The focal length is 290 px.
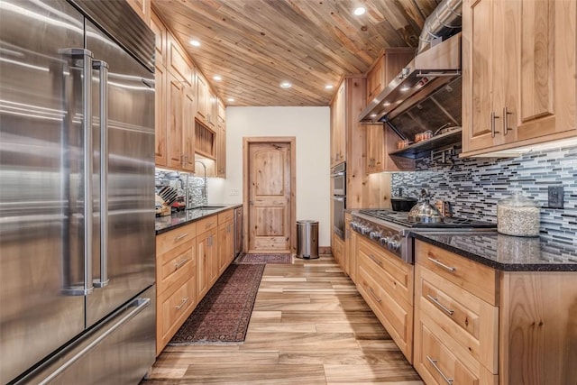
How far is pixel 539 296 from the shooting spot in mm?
1031

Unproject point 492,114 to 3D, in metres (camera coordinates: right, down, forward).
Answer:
(1.00, -0.39, 1.42)

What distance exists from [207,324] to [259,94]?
11.1ft

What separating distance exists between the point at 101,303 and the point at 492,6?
231 cm

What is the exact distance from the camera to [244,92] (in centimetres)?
446

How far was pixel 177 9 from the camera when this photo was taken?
2439 millimetres

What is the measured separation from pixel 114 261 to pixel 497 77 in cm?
203

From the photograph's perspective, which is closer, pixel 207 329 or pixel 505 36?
pixel 505 36

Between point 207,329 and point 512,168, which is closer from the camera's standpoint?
point 512,168

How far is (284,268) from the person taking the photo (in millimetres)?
4211

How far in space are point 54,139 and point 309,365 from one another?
1859 millimetres

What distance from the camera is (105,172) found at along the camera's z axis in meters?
1.24

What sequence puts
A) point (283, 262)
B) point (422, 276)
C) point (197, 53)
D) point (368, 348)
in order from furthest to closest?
point (283, 262)
point (197, 53)
point (368, 348)
point (422, 276)

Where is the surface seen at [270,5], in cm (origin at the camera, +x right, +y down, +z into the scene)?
(-14, -154, 238)

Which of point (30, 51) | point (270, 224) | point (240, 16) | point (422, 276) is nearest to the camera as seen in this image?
point (30, 51)

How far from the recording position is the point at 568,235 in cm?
142

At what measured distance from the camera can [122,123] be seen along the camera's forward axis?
1.43 metres

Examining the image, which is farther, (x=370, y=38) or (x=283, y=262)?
(x=283, y=262)

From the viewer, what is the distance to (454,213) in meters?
2.38

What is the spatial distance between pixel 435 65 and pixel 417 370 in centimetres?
179

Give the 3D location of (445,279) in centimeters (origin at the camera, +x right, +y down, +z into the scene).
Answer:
(76, 42, 139)

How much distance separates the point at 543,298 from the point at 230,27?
2.93 meters

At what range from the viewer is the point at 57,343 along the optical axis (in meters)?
1.03
